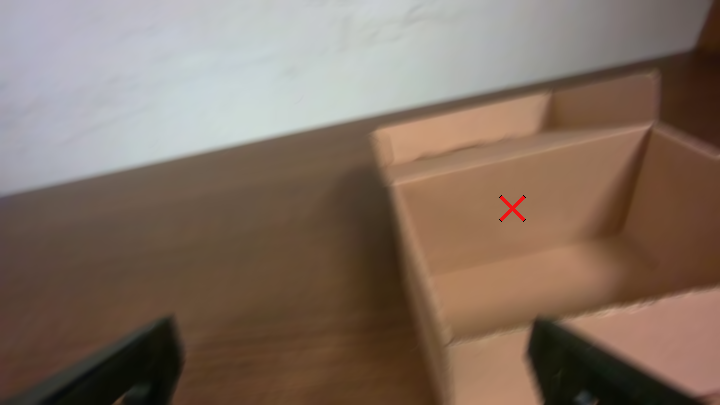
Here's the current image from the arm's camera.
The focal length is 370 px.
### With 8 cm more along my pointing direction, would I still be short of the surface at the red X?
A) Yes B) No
A

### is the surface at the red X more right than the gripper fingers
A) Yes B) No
A

